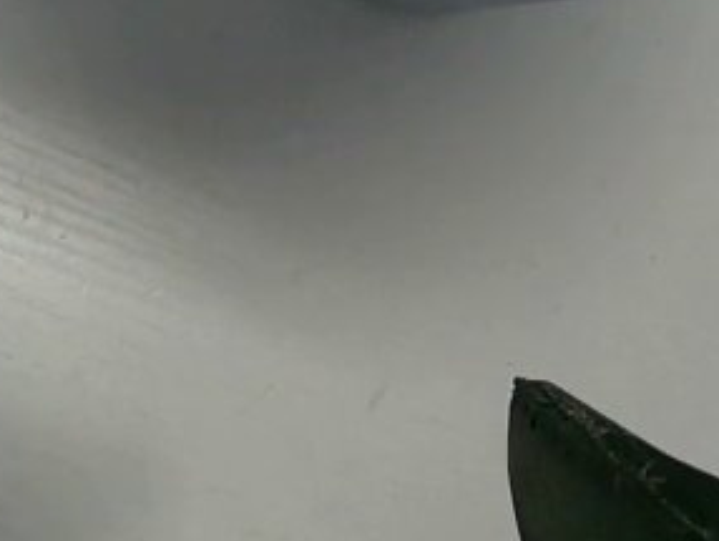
i need the depth for the spot at (335, 245)
290 millimeters
Please tell me the depth of the spot at (144, 189) as seen from the camera.
252 millimeters
What is the depth value of the spot at (121, 225)?
248 millimeters
Give me the direct distance from the spot at (121, 225) to the spot at (252, 421).
68 millimeters
